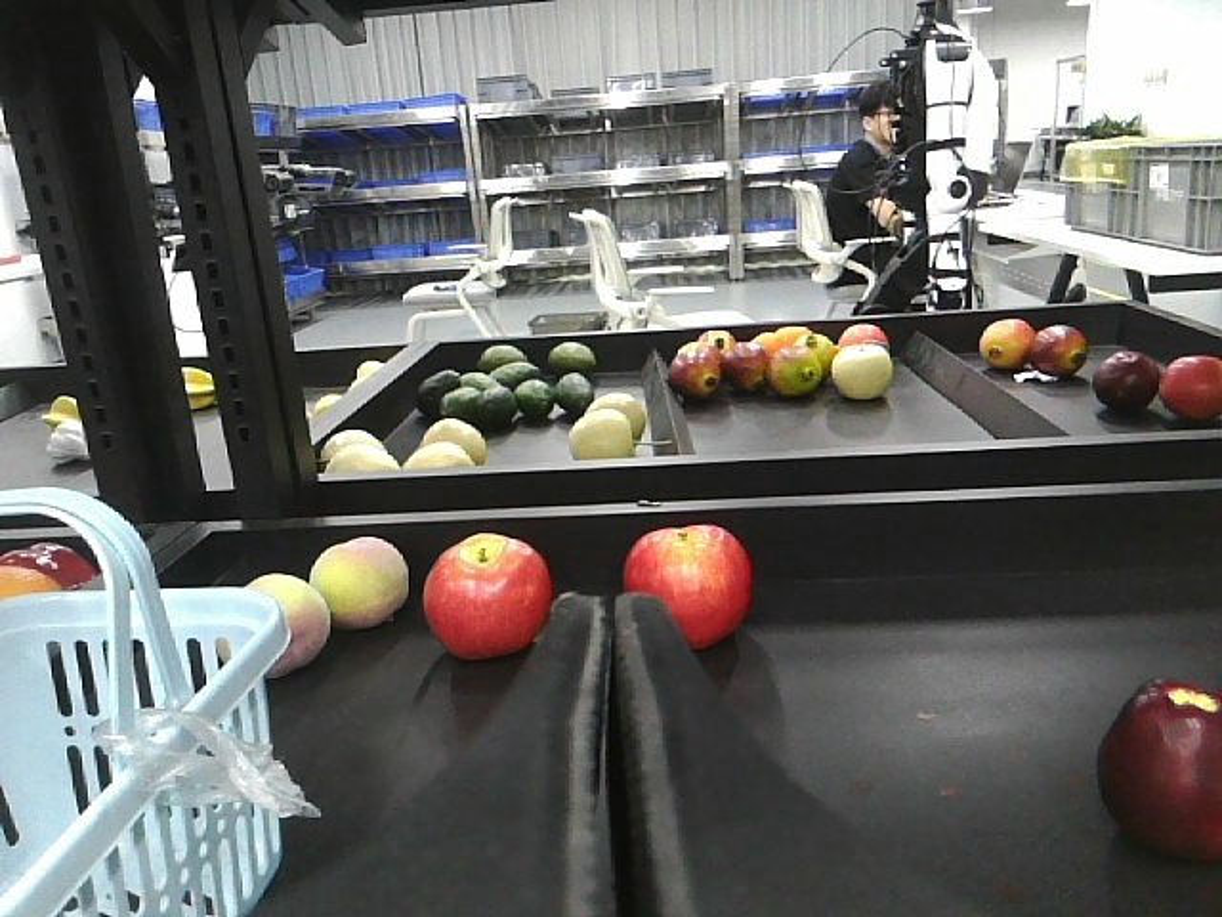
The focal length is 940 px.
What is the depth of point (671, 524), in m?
0.81
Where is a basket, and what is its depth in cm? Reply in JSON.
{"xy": [96, 845], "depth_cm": 34.0}
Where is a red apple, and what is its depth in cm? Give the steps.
Location: (1159, 753)
Edge pixels: (1159, 681), (1159, 851)
Size in the image = 851 − 681 = 170 px
Physical size ≈ 8.2 cm
Depth = focal length × physical size / size in the image = 940 × 8.2 / 170 = 45.3 cm
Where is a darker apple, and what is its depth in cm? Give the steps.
Location: (1058, 348)
Edge pixels: (1058, 325), (1058, 377)
Size in the image = 377 − 325 = 52 px
Physical size ≈ 7.4 cm
Depth = focal length × physical size / size in the image = 940 × 7.4 / 52 = 133.8 cm
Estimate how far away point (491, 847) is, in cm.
6.6
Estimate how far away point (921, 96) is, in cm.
220.8
